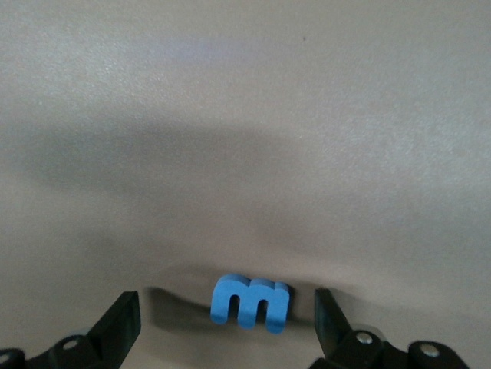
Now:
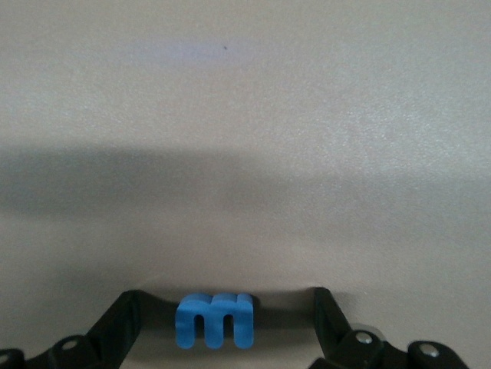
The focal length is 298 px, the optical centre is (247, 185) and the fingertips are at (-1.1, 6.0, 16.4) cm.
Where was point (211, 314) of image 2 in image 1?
[247, 296]
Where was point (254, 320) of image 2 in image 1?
[287, 309]
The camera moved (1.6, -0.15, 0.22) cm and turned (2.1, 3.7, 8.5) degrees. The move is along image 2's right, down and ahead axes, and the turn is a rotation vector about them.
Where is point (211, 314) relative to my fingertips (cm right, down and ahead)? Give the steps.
In image 1: (247, 296)
Lens distortion: small
Without the rotation = (247, 296) rotated by (-2.1, -3.7, -8.5) degrees = (245, 309)
Parallax in x = 245 - 211 = 34 px
Pixels from centre = 245 - 247 = -2 px
Depth = (focal length * move right - pixels from centre * move ahead) / parallax = (298 * 1.6 - (-2) * 0.22) / 34 = (476.8 - (-0.44)) / 34 = 477.24 / 34 = 14.0 cm
Right of the camera = (x - centre x) * depth / focal length = (211 - 247) * 14.0 / 298 = -1.7 cm
Down from the camera = (y - centre y) * depth / focal length = (314 - 185) * 14.0 / 298 = 6.1 cm
From the fingertips = (right, down, depth) - fingertips = (-1.7, 6.1, 14.0) - (-1.1, 6.0, 16.4) = (-0.6, 0.1, -2.4) cm
Between the fingers? yes
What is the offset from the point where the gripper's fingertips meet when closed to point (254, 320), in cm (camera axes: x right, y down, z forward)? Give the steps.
In image 1: (287, 309)
Lens distortion: small
Without the rotation = (287, 309) rotated by (-2.1, -3.7, -8.5) degrees = (287, 315)
Parallax in x = 287 - 254 = 33 px
Pixels from centre = 287 - 247 = 40 px
Depth = (focal length * move right - pixels from centre * move ahead) / parallax = (298 * 1.6 - 40 * 0.22) / 33 = (476.8 - 8.8) / 33 = 468 / 33 = 14.2 cm
Right of the camera = (x - centre x) * depth / focal length = (254 - 247) * 14.2 / 298 = 0.3 cm
Down from the camera = (y - centre y) * depth / focal length = (320 - 185) * 14.2 / 298 = 6.4 cm
From the fingertips = (right, down, depth) - fingertips = (0.3, 6.4, 14.2) - (-1.1, 6.0, 16.4) = (1.4, 0.4, -2.2) cm
Between the fingers? yes
